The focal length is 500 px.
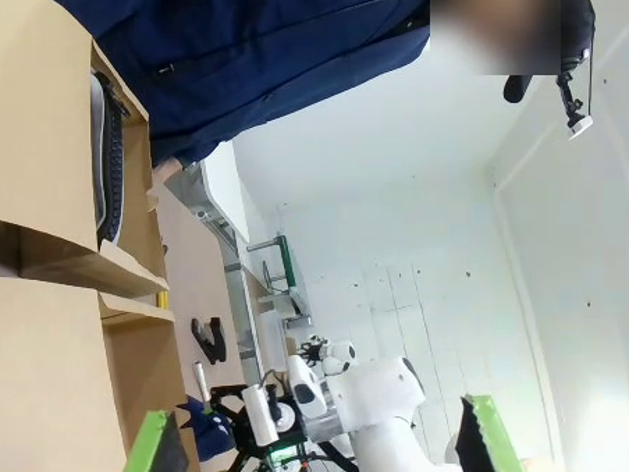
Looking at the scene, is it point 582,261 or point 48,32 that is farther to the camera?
point 582,261

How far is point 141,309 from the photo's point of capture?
1.529 feet

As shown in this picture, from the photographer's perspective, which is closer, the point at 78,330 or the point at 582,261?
the point at 78,330

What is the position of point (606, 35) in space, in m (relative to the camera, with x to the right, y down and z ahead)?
(1.401, -0.998, 2.039)

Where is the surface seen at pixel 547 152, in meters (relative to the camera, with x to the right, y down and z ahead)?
(1.421, -0.530, 2.851)

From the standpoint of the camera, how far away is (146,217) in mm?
584

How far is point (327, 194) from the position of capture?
3.840m

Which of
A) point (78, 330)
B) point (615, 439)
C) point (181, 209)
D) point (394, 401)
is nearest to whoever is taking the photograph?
point (78, 330)

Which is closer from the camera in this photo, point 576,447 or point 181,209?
point 181,209

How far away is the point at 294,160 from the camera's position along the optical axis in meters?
3.416

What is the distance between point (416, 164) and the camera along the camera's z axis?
363.2 centimetres

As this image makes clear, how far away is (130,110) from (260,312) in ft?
5.703

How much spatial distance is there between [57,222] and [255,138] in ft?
9.363

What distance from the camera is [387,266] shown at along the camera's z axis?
3.680m

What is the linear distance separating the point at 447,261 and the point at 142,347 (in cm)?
332.0

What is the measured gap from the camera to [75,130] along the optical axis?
1.295 ft

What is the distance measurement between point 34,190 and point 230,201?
138.3 cm

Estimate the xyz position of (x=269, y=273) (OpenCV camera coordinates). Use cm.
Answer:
(-25.1, 20.7, 278.9)

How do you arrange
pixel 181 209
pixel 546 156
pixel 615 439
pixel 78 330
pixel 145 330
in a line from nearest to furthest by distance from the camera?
pixel 78 330 < pixel 145 330 < pixel 181 209 < pixel 615 439 < pixel 546 156

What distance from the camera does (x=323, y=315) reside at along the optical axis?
11.884ft

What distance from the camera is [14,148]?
31.7 cm

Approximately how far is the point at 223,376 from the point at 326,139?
8.012 feet

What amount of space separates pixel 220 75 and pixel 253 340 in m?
1.455
